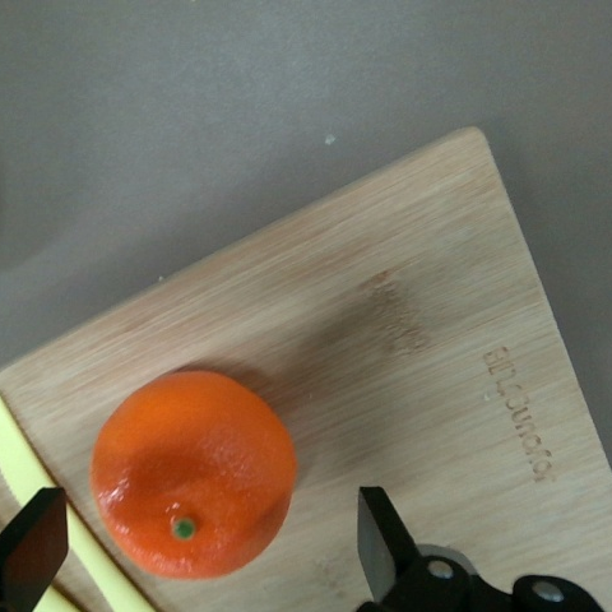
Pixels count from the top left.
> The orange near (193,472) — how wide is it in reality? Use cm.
About 7.2 cm
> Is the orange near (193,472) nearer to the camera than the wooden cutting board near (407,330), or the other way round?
The orange
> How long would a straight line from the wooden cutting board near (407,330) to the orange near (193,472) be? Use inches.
About 4.0 in
